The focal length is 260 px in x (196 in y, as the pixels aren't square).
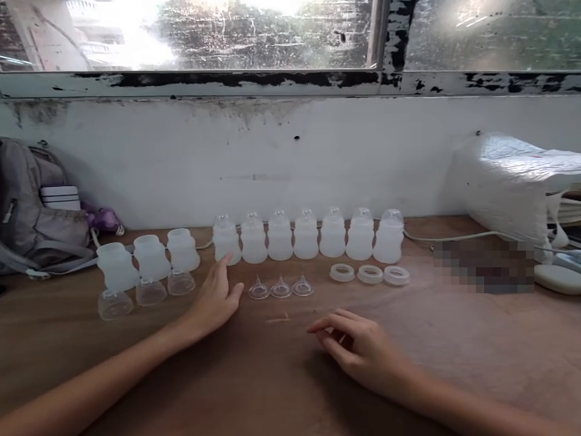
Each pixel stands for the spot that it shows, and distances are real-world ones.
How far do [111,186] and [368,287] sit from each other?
2.145 ft

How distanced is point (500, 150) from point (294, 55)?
53.9 cm

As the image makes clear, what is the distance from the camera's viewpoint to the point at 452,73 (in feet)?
2.07

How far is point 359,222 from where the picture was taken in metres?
0.52

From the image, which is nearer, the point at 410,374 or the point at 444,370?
the point at 410,374

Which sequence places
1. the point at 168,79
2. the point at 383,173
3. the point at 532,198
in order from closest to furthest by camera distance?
the point at 532,198 < the point at 168,79 < the point at 383,173

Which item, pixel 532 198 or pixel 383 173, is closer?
pixel 532 198

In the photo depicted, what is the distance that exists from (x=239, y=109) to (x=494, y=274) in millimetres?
663

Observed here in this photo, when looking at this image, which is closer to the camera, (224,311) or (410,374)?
(410,374)

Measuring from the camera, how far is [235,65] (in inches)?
21.50

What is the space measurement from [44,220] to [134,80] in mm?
440

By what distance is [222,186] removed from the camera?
669 millimetres

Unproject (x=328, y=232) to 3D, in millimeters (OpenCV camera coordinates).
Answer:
(76, 36, 547)

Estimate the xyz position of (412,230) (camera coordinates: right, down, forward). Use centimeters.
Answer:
(31.6, 4.0, 71.0)

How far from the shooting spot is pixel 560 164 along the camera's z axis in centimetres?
44.9

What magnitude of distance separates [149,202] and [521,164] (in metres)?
0.82

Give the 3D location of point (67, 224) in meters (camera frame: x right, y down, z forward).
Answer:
(-0.472, 0.016, 0.555)

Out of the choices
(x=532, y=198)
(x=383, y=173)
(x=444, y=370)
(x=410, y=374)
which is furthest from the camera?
(x=383, y=173)

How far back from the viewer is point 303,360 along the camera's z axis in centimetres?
35.5

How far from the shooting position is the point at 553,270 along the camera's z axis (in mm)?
481

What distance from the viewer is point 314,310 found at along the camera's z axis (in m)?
0.43

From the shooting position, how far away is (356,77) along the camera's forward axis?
57.0 centimetres

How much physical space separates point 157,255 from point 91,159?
0.37 m
